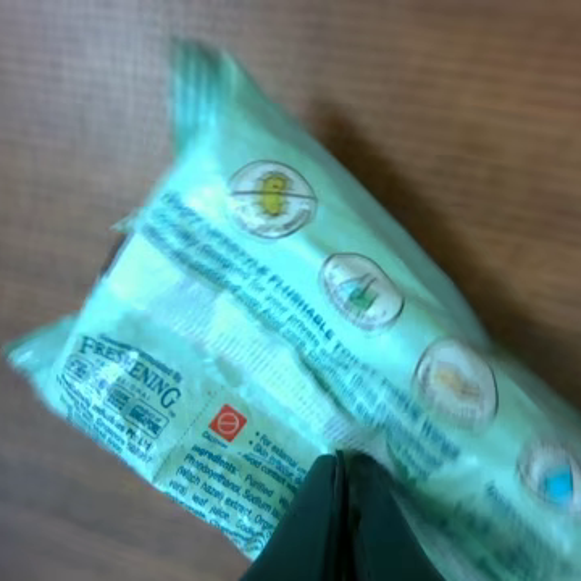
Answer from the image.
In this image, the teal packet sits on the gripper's left.
